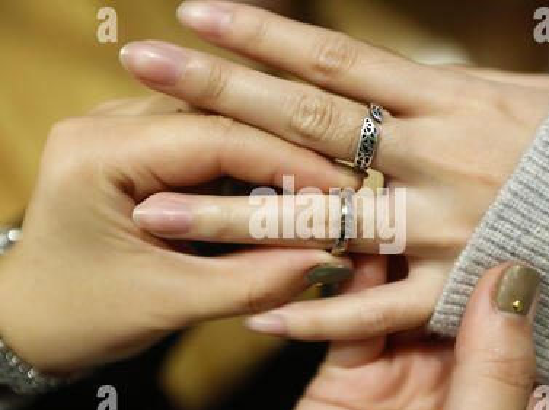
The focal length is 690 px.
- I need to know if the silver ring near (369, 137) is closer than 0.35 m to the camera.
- Yes.
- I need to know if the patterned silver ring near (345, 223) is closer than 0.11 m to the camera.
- No.
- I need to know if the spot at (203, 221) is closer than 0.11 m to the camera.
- No.
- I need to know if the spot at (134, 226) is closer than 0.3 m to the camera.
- Yes.
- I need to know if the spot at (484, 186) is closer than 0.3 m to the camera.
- Yes.
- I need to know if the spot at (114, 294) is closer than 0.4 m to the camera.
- Yes.
